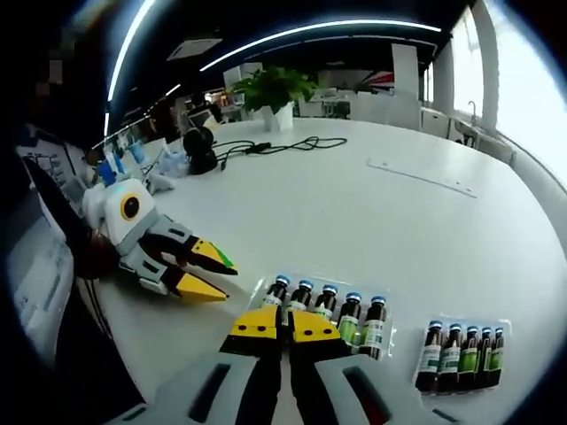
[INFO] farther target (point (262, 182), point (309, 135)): point (309, 135)
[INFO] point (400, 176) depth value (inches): 14
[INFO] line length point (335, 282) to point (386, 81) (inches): 230
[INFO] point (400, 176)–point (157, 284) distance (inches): 18
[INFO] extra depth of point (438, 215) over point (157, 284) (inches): 4
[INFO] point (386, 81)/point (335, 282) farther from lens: point (386, 81)
